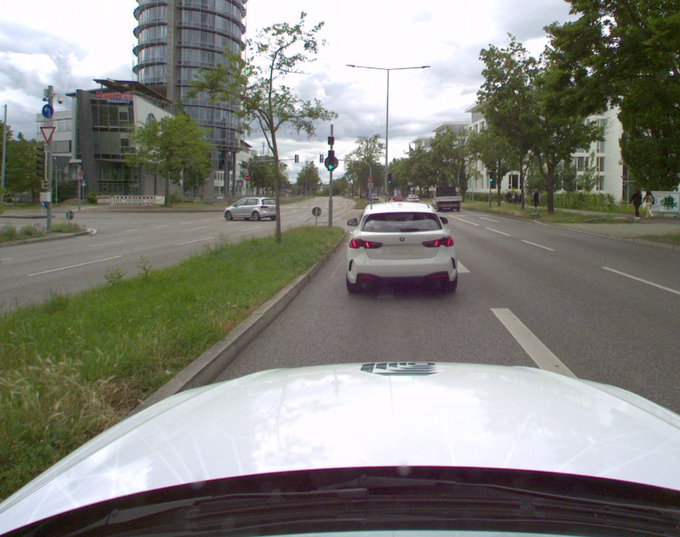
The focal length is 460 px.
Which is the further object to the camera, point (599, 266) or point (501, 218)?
point (501, 218)

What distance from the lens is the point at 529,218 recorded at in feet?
80.2

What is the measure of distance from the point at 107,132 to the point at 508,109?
5702 cm

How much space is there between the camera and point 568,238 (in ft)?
49.0

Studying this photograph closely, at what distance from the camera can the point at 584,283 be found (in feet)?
24.6

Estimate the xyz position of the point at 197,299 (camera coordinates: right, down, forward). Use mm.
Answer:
(-1756, 348, 6168)

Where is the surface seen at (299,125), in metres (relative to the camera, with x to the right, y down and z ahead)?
(-1.03, -3.67, 11.59)

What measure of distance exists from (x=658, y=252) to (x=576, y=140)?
17725 mm

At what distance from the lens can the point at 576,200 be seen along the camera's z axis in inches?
1401

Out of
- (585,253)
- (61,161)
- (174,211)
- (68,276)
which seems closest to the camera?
(68,276)

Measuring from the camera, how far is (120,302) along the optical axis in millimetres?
6237

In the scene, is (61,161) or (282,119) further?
(61,161)

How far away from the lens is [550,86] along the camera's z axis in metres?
14.7

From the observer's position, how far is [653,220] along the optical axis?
21748 mm

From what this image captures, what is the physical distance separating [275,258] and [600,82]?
43.4ft

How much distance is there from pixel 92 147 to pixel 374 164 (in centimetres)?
3808

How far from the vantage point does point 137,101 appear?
204 ft

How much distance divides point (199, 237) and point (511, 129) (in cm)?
1905

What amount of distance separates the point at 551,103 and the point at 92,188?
65.3m

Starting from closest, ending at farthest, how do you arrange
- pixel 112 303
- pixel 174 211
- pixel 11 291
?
pixel 112 303 < pixel 11 291 < pixel 174 211

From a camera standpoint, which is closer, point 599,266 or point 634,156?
point 599,266

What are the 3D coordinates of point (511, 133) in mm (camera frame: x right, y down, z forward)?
(11282, -8642, 27805)

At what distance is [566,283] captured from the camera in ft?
25.0
